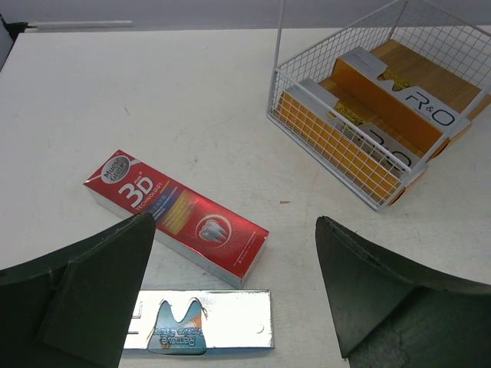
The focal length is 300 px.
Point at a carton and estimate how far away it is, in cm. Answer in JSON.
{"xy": [224, 243], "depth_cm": 28.6}
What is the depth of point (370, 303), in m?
0.09
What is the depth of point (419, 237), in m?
0.34
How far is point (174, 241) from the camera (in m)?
0.29
